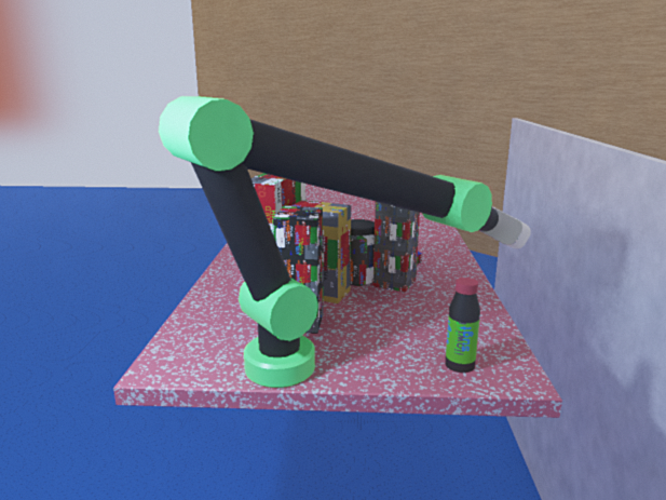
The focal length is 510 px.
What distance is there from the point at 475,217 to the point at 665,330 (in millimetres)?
447

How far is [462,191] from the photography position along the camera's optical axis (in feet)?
2.48

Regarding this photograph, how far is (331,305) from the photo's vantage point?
938 mm

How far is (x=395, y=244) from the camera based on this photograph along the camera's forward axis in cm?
96.9

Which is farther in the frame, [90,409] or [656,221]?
[90,409]

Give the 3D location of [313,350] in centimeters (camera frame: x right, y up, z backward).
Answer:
(-2.7, -14.1, -72.4)

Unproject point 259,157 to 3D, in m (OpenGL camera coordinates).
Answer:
(-0.085, 0.107, -0.589)

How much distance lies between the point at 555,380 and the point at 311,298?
3.356 ft

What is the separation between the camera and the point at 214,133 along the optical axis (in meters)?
0.54

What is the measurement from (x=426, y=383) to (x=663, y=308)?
1.716ft

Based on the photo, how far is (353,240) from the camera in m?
0.98

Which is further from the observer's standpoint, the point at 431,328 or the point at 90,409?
the point at 90,409

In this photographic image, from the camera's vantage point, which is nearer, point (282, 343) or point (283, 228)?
point (282, 343)

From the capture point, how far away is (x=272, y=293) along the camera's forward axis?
2.168 ft

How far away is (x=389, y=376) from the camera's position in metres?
0.72

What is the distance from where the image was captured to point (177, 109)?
557 millimetres

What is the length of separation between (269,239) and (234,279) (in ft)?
1.45
